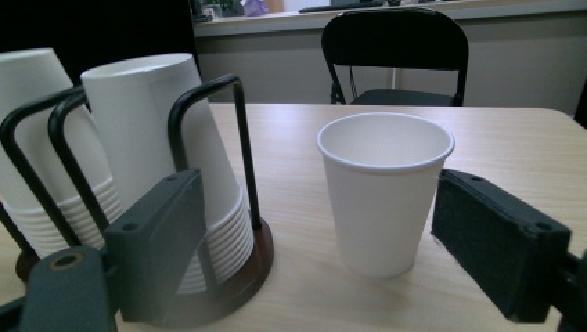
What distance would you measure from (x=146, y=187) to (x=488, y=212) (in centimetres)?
14.6

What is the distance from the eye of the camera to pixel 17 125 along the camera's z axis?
16.2 cm

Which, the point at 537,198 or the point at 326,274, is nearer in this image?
the point at 326,274

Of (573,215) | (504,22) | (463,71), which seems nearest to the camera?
(573,215)

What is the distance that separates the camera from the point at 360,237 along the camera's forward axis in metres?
0.178

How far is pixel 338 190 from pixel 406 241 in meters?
0.052

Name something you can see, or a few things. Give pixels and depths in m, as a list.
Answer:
- single cup (382, 192): 0.154 m

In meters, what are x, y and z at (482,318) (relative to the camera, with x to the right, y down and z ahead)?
(0.105, 0.085, 0.165)

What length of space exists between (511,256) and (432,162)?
3.36 inches

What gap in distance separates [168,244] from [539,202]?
0.954 ft

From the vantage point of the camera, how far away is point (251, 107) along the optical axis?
535 millimetres

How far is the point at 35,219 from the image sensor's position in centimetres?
19.0

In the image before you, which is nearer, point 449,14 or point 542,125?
point 542,125

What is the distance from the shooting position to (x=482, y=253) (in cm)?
7.6

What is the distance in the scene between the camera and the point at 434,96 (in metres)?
1.161

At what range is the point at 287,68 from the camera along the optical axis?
5.237ft

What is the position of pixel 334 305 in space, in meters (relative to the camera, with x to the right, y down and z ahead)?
(0.025, 0.085, 0.182)

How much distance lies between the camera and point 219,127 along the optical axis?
45.9 centimetres
